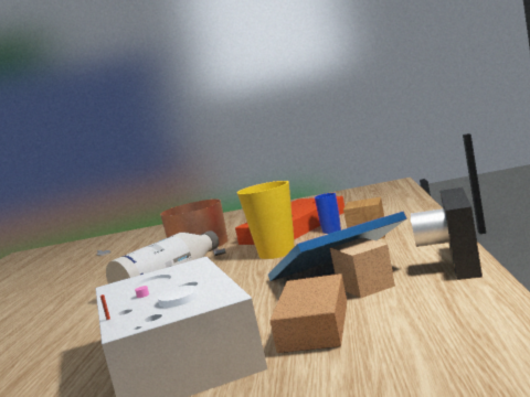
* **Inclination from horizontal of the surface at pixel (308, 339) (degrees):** 90
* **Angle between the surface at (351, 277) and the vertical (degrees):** 1
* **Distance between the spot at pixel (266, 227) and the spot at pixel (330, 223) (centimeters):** 13.1
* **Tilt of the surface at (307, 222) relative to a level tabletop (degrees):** 89
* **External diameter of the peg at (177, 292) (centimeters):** 3.6
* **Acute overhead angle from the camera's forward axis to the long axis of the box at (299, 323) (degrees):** 13
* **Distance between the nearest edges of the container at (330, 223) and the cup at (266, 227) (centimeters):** 6.2
